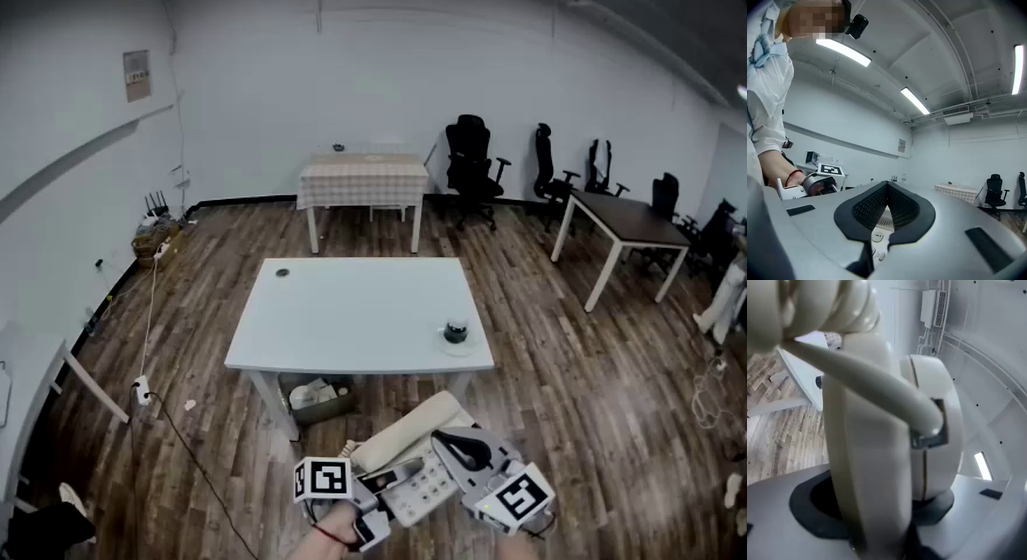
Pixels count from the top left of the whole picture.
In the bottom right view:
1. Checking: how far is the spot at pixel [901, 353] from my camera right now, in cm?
About 292.5 cm.
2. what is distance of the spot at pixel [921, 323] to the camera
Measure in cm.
I'd estimate 224.9 cm.
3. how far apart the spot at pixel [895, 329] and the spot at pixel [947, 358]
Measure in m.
~1.695 m
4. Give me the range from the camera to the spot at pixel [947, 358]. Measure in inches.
Somewhere near 103.1 in.
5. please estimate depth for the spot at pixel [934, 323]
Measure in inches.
The depth is 69.0 in.
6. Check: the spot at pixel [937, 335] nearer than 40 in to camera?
no
